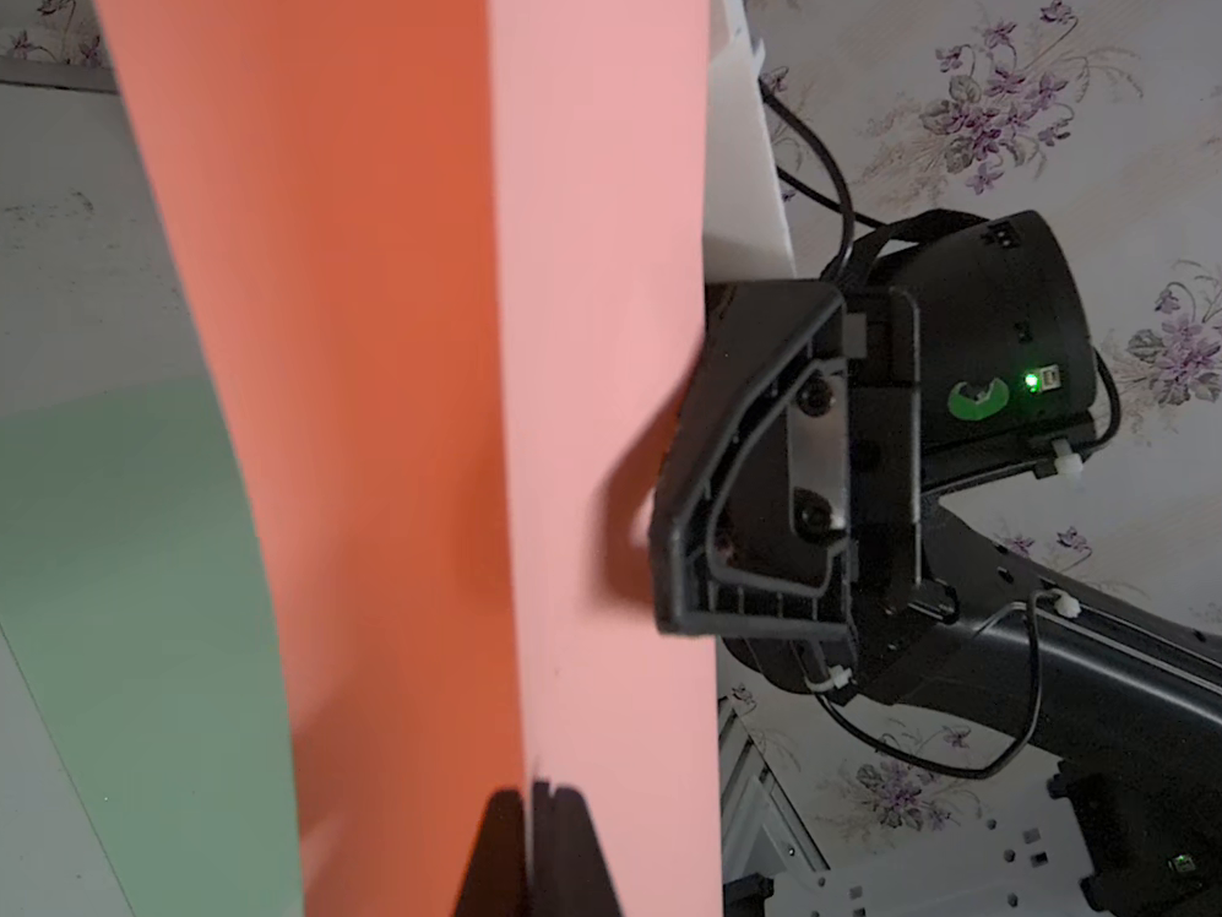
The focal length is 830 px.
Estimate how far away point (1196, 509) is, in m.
0.644
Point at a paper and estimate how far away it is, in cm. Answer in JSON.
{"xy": [92, 495], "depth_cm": 48.1}
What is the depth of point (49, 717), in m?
0.408
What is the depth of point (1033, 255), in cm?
25.4
